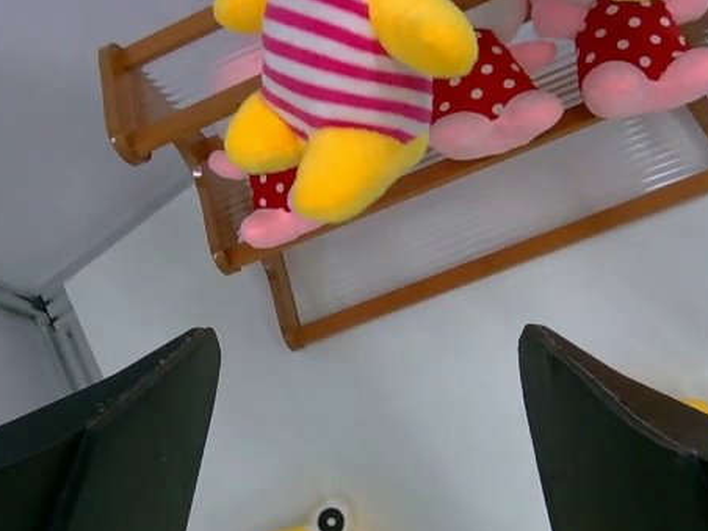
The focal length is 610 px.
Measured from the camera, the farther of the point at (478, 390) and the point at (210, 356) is the point at (478, 390).
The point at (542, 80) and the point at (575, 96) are 3.3 cm apart.
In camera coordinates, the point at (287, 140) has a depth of 26.6 cm.
